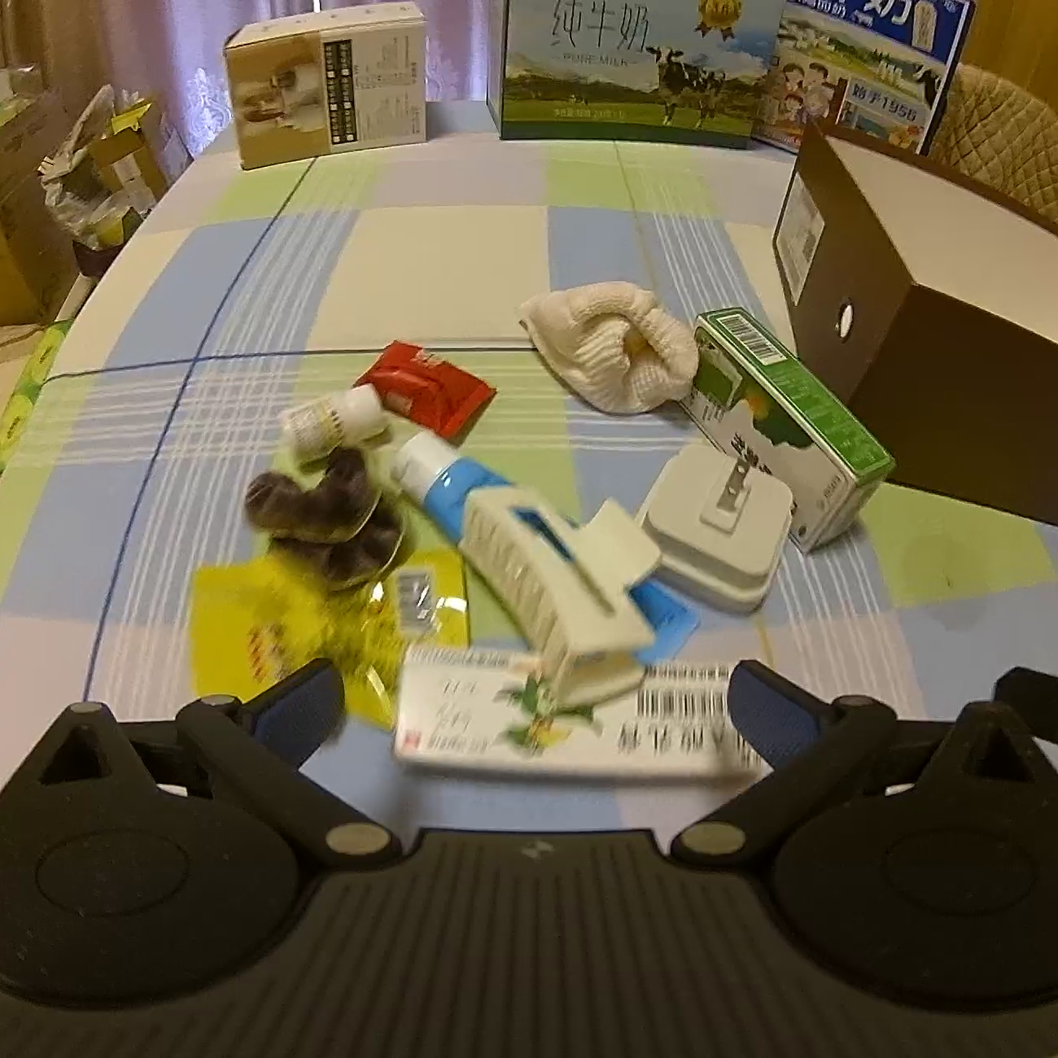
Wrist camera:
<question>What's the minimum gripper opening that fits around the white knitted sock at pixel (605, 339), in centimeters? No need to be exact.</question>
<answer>The span of the white knitted sock at pixel (605, 339) from edge to edge is 8 cm.</answer>
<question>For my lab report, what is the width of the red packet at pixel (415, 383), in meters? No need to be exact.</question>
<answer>The red packet at pixel (415, 383) has a width of 0.03 m.</answer>
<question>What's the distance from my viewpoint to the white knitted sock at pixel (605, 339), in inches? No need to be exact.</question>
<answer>From the viewpoint of this photo, the white knitted sock at pixel (605, 339) is 11 in away.</answer>
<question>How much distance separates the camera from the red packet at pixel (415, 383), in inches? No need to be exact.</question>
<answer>The red packet at pixel (415, 383) sits 11 in from the camera.</answer>
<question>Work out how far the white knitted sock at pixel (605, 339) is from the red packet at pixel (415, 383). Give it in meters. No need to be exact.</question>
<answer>The estimated distance from the red packet at pixel (415, 383) to the white knitted sock at pixel (605, 339) is 0.09 m.</answer>
